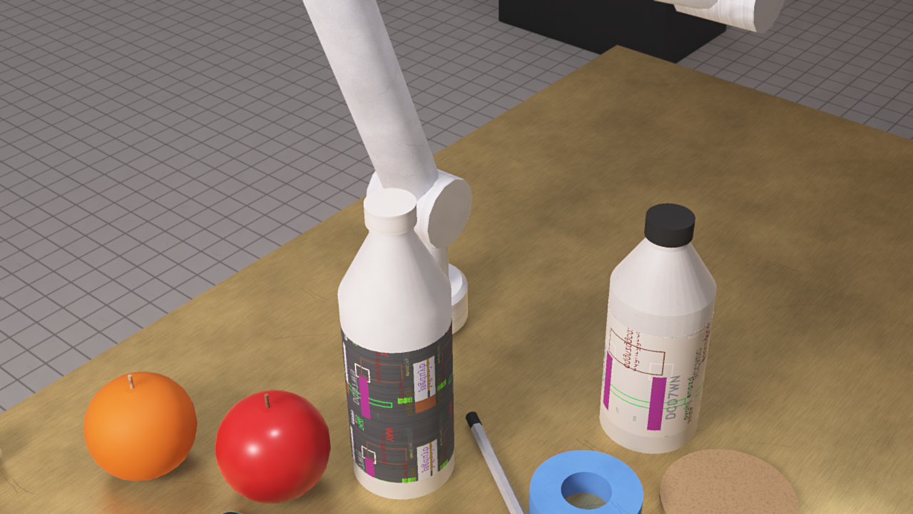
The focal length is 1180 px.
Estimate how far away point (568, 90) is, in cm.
122.2
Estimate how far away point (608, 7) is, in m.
2.686
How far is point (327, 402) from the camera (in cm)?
83.5
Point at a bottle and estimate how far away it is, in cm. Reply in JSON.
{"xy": [658, 337], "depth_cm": 73.2}
